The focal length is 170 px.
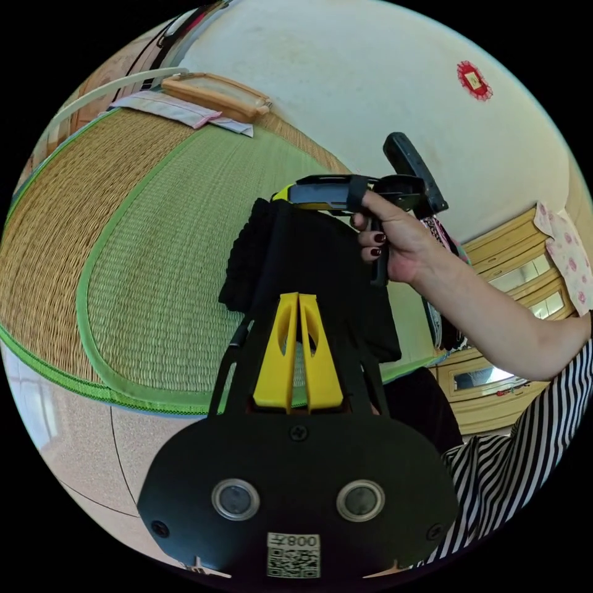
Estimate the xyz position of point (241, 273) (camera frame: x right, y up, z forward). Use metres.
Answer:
(-0.066, 0.032, 0.189)

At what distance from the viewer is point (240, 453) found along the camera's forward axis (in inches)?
1.56

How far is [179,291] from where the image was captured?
0.164 metres

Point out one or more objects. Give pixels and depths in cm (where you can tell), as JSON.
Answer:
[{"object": "black-and-white striped sleeve", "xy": [519, 445]}, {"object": "green woven mat", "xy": [160, 247], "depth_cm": 16.0}]

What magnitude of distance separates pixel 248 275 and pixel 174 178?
0.218 meters

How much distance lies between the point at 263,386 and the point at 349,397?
0.036 meters

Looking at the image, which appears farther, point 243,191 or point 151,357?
point 243,191

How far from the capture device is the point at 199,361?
15.6 cm

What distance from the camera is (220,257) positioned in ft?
0.698

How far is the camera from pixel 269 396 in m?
0.063

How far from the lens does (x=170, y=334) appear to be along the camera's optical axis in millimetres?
145

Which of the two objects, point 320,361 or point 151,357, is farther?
point 151,357

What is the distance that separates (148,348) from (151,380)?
3.1 cm

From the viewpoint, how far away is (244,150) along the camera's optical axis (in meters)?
0.322

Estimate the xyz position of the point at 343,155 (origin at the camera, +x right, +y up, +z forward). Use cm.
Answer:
(25.2, 84.2, 77.0)

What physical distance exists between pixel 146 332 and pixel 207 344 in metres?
0.066

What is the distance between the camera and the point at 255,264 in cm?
19.9

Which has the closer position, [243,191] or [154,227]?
[154,227]
